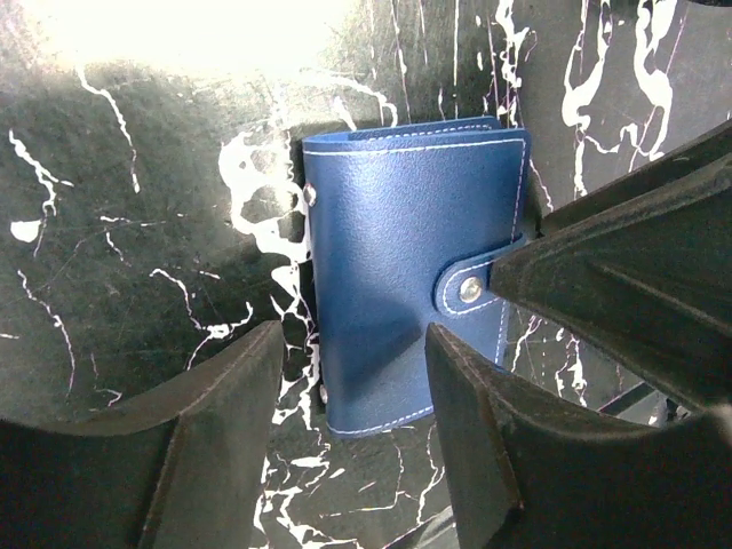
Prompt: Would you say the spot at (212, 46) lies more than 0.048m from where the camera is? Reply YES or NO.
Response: YES

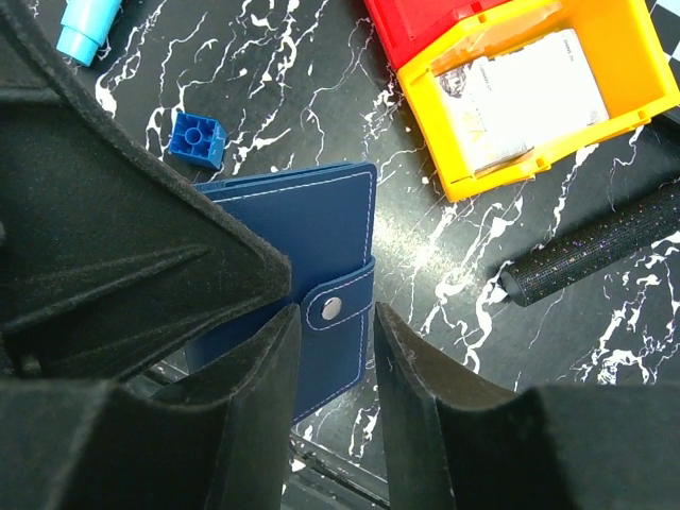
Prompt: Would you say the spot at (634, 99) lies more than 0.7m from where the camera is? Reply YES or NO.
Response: NO

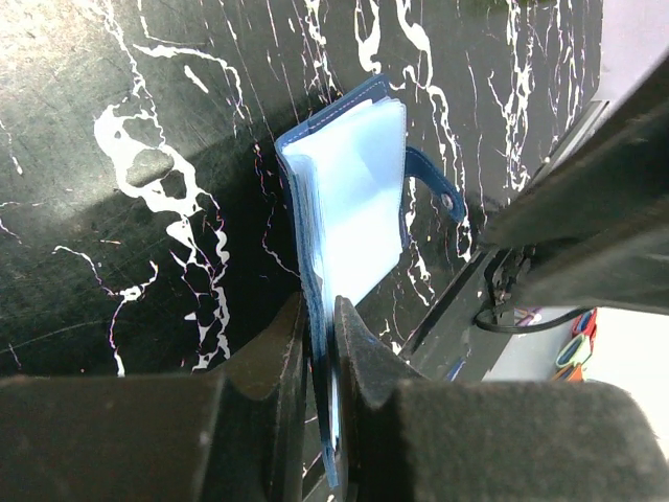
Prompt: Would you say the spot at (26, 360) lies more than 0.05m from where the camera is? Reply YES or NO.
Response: YES

